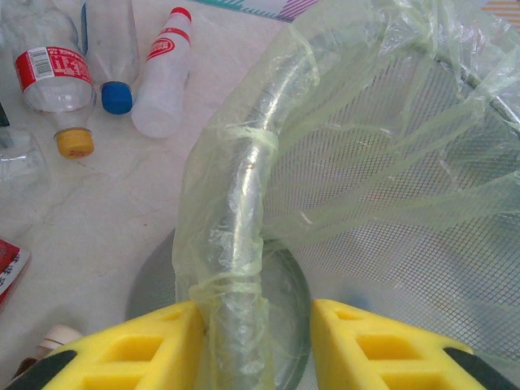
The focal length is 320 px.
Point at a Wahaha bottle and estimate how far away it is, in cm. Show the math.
Pixel: (41, 34)
Edges: (21, 85), (85, 64)
Apparent size = sqrt((85 - 21)**2 + (85 - 64)**2) = 67 px
Physical size ~ 5.9 cm
Depth = focal length * physical size / apparent size = 320 * 5.9 / 67 = 28.2 cm
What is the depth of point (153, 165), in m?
0.368
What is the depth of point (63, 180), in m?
0.313
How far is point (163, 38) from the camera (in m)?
0.380
